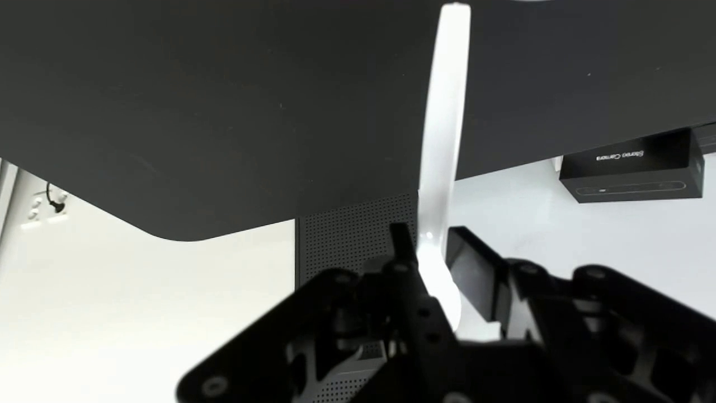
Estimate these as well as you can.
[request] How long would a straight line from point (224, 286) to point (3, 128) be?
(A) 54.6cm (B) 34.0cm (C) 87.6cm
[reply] (C)
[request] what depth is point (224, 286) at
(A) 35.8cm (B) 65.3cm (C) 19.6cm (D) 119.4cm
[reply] (D)
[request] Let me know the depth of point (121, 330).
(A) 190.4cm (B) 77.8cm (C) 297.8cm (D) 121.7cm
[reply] (D)
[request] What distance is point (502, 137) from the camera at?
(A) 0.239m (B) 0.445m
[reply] (B)
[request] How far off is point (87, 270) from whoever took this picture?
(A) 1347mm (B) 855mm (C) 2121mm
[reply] (A)
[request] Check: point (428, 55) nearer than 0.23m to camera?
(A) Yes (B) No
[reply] (B)
